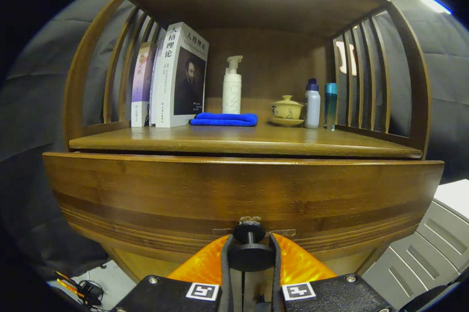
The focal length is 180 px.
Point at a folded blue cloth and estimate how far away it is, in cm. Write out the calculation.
Location: (224, 119)
Edge pixels: (191, 119), (257, 120)
Apparent size = sqrt((257 - 191)**2 + (120 - 119)**2) = 66 px
Actual size ~ 13.8 cm
Distance = focal length * actual size / apparent size = 180 * 13.8 / 66 = 37.6 cm
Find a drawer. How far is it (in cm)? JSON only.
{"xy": [247, 198], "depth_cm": 15.4}
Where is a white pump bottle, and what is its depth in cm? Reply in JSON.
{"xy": [231, 87], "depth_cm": 38.8}
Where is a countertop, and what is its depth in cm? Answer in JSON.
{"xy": [247, 142], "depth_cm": 17.8}
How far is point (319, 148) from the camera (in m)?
0.178
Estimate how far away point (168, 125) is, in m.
0.313
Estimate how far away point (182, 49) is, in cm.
28.4
